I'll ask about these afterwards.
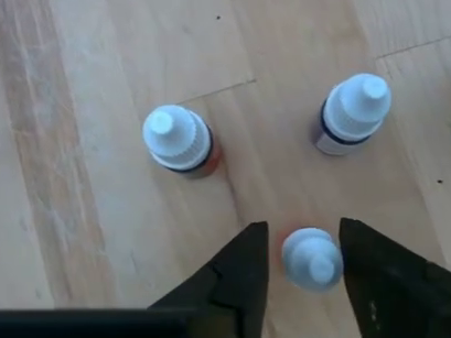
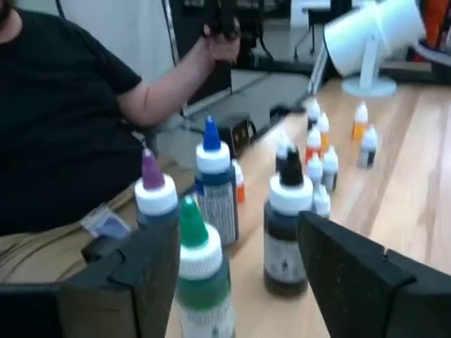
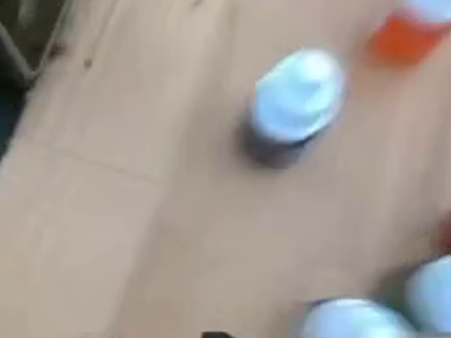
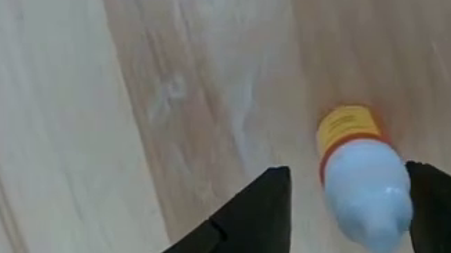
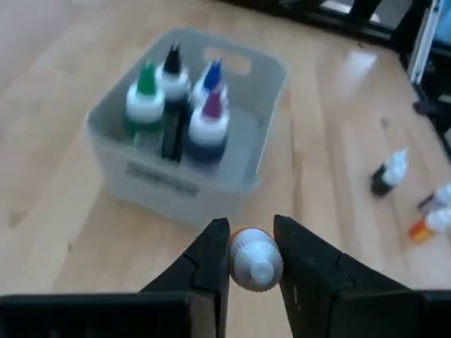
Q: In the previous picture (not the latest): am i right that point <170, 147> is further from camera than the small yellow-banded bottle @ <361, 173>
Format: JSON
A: {"estimate": true}
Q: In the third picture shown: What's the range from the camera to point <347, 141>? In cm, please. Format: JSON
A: {"estimate_cm": 19.1}
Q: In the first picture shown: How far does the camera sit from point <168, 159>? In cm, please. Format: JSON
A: {"estimate_cm": 10.1}
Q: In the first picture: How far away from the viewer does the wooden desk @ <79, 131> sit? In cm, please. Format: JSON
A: {"estimate_cm": 14.1}
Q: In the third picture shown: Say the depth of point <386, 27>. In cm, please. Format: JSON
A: {"estimate_cm": 18.7}
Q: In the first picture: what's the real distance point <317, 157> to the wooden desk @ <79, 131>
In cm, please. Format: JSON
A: {"estimate_cm": 9.0}
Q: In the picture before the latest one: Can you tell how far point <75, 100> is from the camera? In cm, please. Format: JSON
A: {"estimate_cm": 12.2}
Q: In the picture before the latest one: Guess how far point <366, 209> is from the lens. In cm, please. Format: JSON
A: {"estimate_cm": 7.7}
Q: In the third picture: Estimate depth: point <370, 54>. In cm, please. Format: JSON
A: {"estimate_cm": 19.8}
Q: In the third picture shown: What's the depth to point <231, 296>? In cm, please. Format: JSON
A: {"estimate_cm": 17.7}
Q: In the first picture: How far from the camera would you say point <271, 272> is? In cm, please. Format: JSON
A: {"estimate_cm": 12.8}
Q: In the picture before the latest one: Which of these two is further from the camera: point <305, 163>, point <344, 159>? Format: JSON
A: {"estimate": "point <305, 163>"}
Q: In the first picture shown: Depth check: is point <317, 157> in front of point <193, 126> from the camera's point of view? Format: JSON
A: {"estimate": false}
